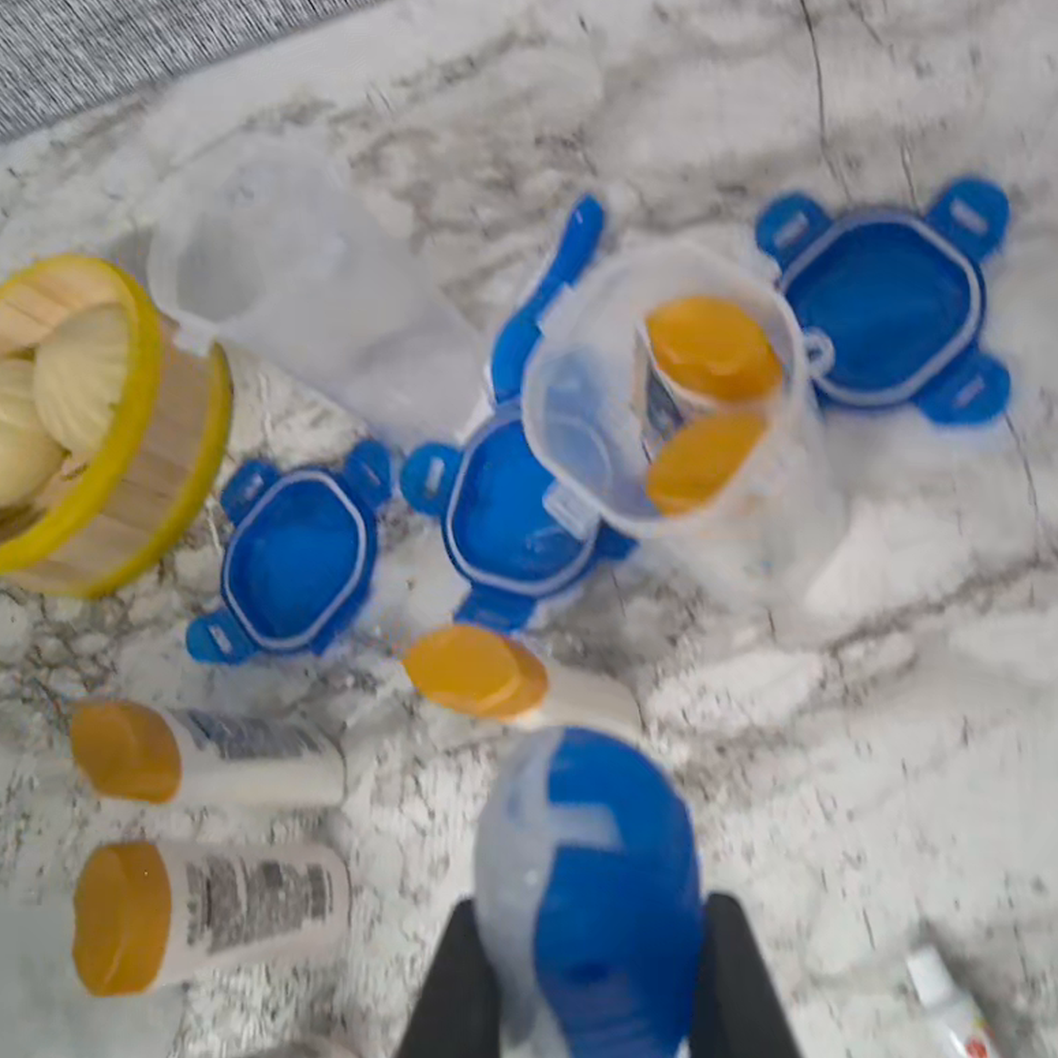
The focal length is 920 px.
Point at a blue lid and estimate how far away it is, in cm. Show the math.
Pixel: (879, 283)
Endpoints: (882, 207), (884, 408)
Apparent size = √((884 - 882)² + (408 - 207)²) = 201 px
Real size ≈ 8.5 cm
Distance = focal length · real size / apparent size = 920 · 8.5 / 201 = 38.9 cm
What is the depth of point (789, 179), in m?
0.44
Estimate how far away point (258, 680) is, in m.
0.45
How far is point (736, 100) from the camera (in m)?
0.47
